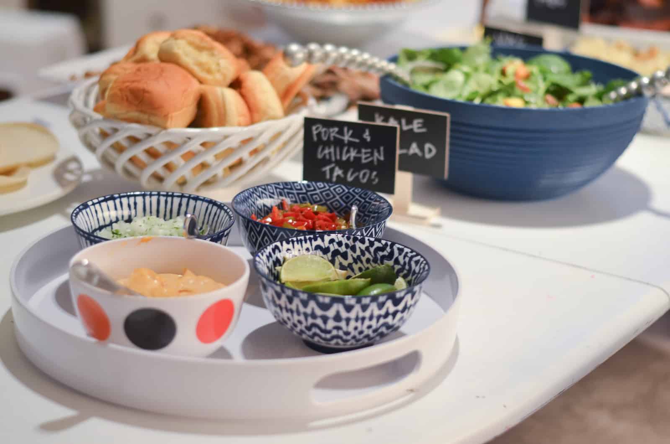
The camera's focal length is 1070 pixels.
<question>What size is the white serving tray along its longest edge? (Unit: cm)</question>
<answer>34.9</answer>
<question>How long is the ribbed blue bowl seen at (531, 137)? (Unit: cm)</question>
<answer>28.5</answer>
<question>What would the polka dot bowl seen at (162, 314) measure tip to tip? (Unit: cm)</question>
<answer>13.8</answer>
<question>When you look at this picture and think about how far things are from the camera, which would you say is nearer, the blue and white patterned bowl seen at (341, 309) or the silver beaded serving utensil seen at (341, 59)?</question>
<answer>blue and white patterned bowl</answer>
<question>check: width of the blue and white patterned bowl seen at (341, 309) < 5.9 centimeters? (yes/no)</question>
<answer>No</answer>
